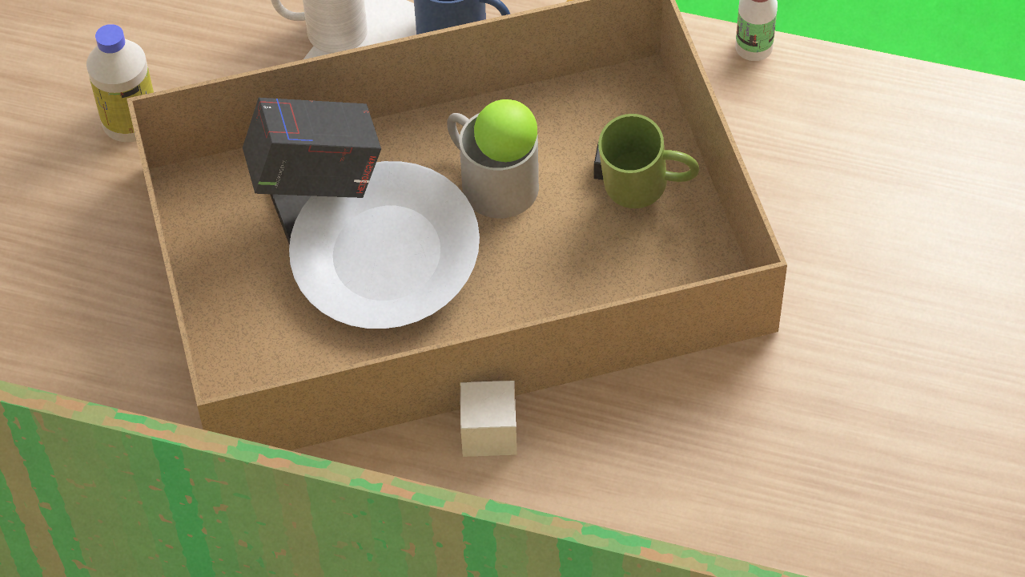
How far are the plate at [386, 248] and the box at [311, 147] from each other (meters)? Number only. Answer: 0.15
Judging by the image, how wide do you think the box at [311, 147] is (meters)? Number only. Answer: 0.10
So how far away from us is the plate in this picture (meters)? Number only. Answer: 2.43
